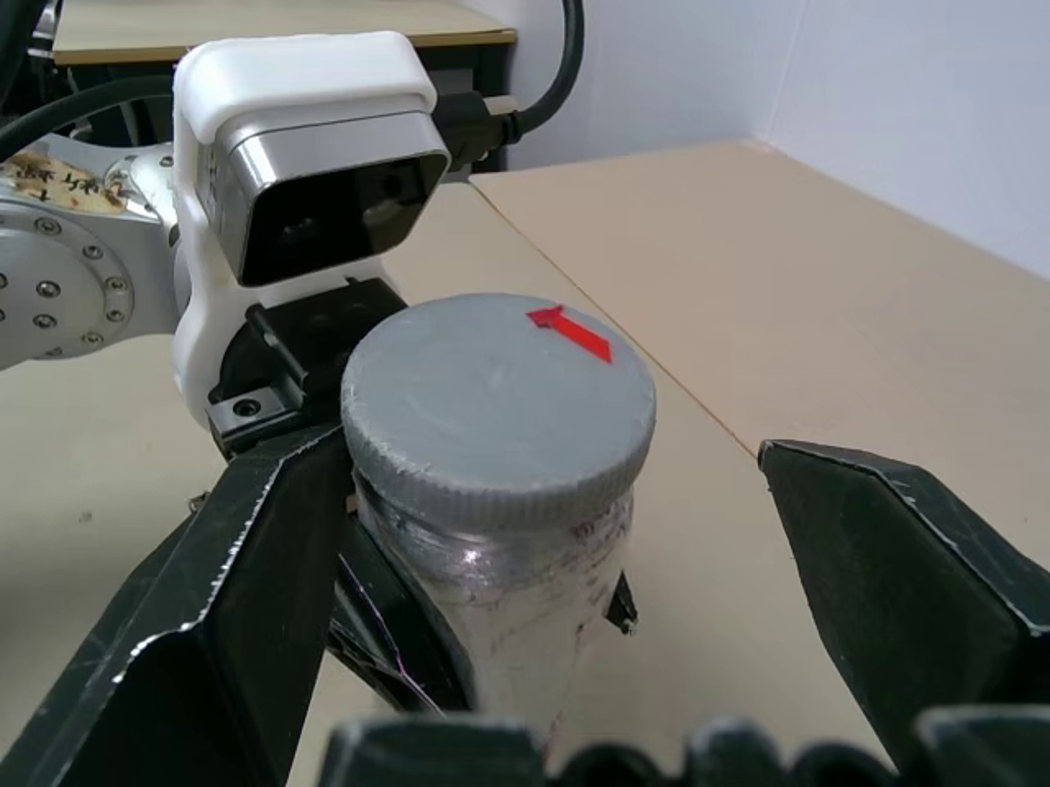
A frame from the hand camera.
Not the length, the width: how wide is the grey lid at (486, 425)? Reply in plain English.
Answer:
My estimate is 0.043 metres.
